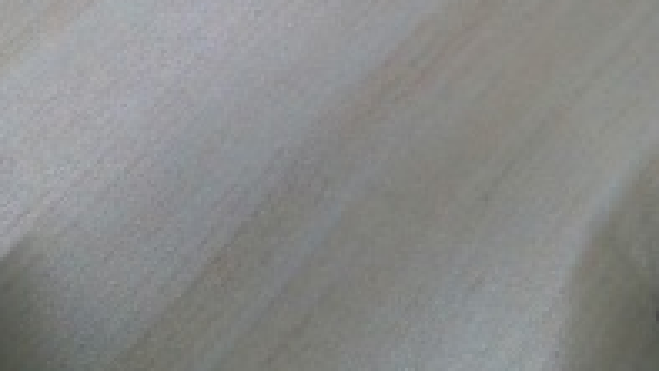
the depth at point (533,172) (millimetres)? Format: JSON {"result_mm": 113}
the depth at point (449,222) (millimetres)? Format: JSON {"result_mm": 109}
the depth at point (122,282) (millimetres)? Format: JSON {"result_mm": 100}
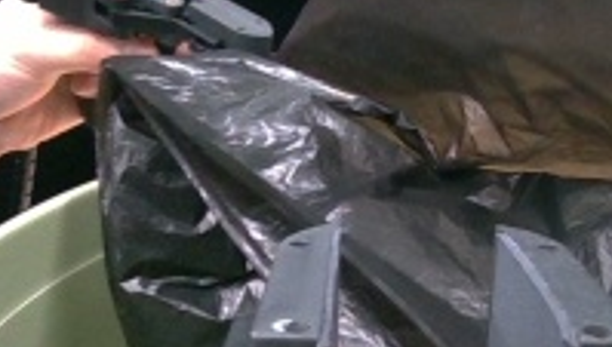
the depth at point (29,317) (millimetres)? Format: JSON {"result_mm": 273}
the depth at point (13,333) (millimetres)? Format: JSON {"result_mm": 267}
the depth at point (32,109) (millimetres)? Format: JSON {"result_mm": 369}
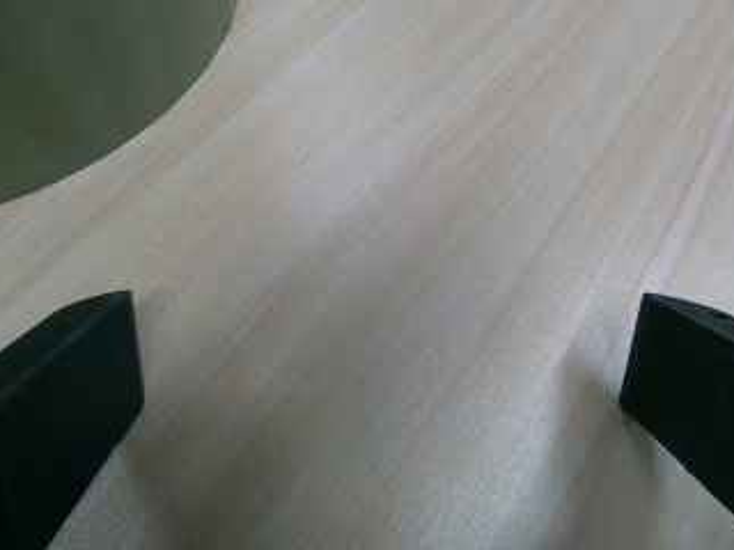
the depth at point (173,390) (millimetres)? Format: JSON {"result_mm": 98}
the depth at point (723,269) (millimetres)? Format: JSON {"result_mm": 117}
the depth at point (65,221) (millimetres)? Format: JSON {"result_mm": 114}
